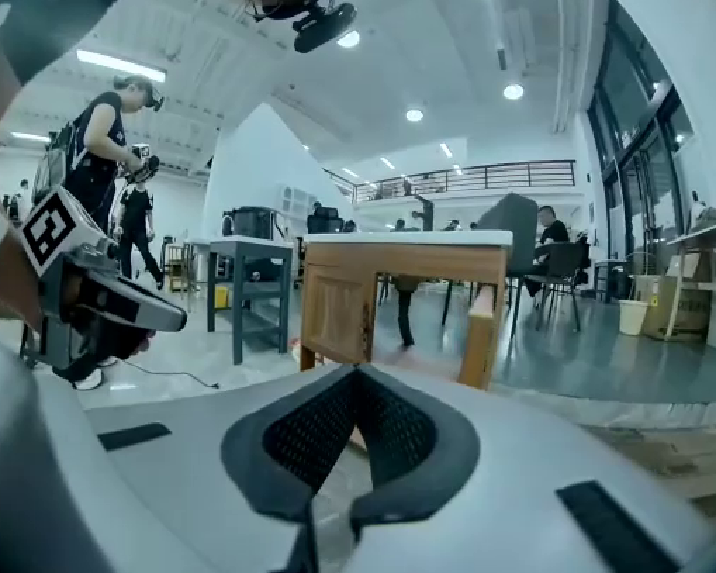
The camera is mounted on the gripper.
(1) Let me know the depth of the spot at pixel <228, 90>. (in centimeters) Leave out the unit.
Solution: 192.2
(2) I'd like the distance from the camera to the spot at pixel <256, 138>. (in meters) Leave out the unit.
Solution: 3.065
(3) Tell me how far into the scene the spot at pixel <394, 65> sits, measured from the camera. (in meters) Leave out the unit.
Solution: 3.301
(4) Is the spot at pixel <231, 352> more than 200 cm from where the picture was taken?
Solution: No
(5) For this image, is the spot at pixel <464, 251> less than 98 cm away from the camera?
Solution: Yes
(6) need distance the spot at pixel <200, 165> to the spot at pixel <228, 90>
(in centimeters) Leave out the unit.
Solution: 263.8
